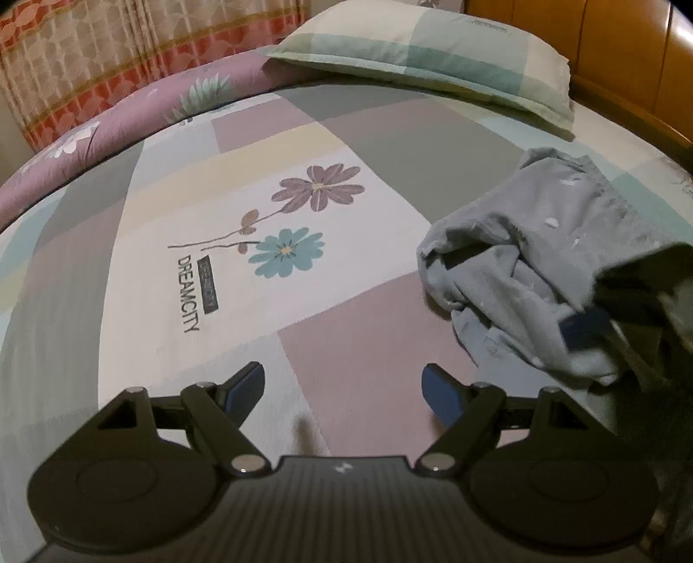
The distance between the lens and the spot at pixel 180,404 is 8.6 centimeters.
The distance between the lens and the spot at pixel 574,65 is 54.5 centimeters.
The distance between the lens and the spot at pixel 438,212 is 31.4 centimeters.
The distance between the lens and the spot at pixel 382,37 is 52.3 centimeters.
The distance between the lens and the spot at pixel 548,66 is 41.6 centimeters.
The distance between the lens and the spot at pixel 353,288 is 26.3 centimeters.
